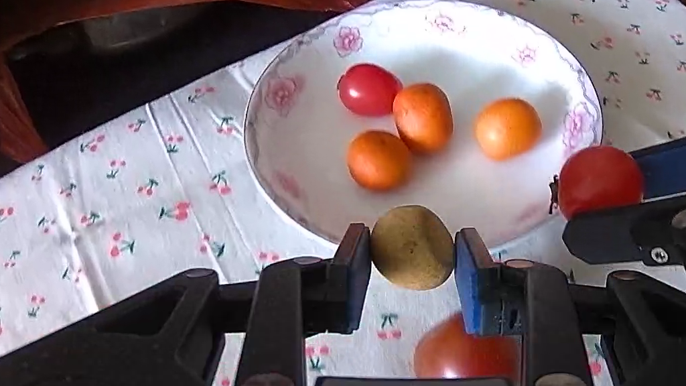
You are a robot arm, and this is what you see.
Prompt: Quick one: the white plate at pixel 482,54 or the small round orange citrus fruit at pixel 377,157, which is farther out from the camera?
Response: white plate

Prompt: Edge to edge, how wide is the small round orange citrus fruit at pixel 377,157, in meters? Round it.
Response: 0.03

